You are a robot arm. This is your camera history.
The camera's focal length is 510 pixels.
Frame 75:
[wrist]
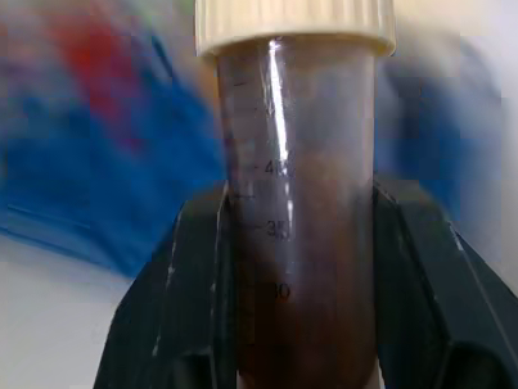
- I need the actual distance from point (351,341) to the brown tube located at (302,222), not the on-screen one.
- About 0.020 metres.
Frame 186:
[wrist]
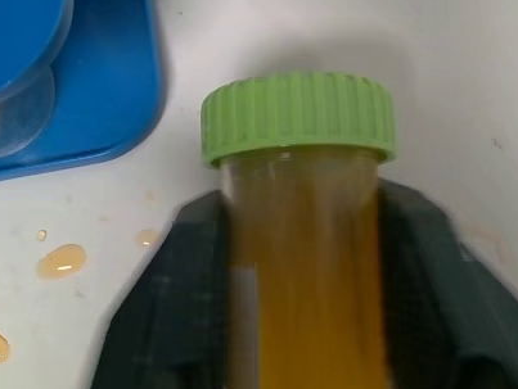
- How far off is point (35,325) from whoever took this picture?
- About 0.118 metres.
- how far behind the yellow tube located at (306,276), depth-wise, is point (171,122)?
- About 0.037 metres.
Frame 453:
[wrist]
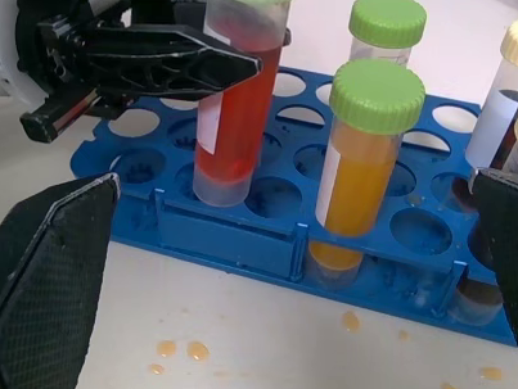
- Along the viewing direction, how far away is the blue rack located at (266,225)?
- About 0.244 metres.
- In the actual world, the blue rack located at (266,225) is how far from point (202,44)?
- About 0.096 metres.
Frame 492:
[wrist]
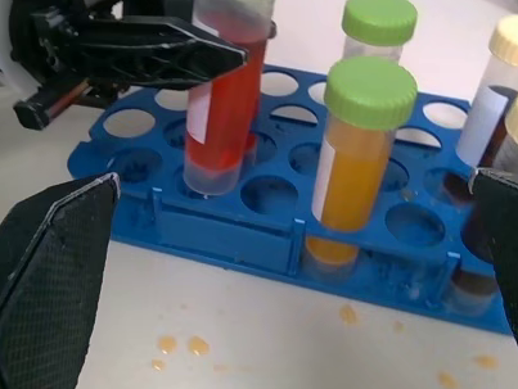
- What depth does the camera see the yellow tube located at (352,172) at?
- About 0.218 metres.
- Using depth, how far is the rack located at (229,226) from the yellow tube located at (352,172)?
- About 0.067 metres.
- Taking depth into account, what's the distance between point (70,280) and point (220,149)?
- About 0.160 metres.
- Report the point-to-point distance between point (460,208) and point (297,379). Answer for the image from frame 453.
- About 0.116 metres.
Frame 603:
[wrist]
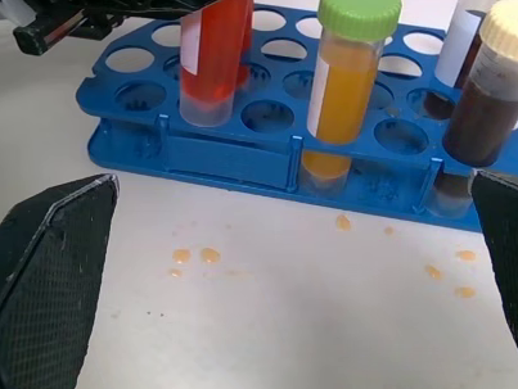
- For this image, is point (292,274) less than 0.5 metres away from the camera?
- Yes.
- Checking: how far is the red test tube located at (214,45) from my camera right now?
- About 0.230 metres.
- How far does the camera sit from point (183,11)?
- About 0.211 metres.
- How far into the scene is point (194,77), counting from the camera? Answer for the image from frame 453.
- About 0.191 metres.
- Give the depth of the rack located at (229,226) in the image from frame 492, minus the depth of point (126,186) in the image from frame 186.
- 0.131 metres.
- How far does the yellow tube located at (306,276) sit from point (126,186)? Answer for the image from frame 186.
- About 0.055 metres.
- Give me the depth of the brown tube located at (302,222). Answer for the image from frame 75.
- About 0.078 metres.
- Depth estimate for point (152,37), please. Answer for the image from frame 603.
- About 0.318 metres.
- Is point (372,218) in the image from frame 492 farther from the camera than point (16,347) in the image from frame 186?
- Yes.
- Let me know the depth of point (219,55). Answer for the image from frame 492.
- About 0.188 metres.
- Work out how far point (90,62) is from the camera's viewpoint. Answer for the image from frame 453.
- About 0.199 metres.
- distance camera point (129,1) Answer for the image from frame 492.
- About 0.232 metres.
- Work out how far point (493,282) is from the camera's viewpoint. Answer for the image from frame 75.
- About 0.066 metres.
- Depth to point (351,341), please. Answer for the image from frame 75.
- About 0.081 metres.
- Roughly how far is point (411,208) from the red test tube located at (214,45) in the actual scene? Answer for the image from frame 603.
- About 0.137 metres.
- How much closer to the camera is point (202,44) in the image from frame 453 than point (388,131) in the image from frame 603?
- 0.090 metres.
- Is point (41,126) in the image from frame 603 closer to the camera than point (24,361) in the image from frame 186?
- No.
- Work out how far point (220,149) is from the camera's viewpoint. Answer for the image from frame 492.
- About 0.233 metres.
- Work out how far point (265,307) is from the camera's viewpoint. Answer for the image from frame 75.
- About 0.080 metres.
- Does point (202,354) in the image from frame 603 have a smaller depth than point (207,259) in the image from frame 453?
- Yes.
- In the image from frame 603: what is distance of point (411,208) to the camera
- About 0.277 metres.
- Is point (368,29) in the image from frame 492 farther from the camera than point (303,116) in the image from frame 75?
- Yes.
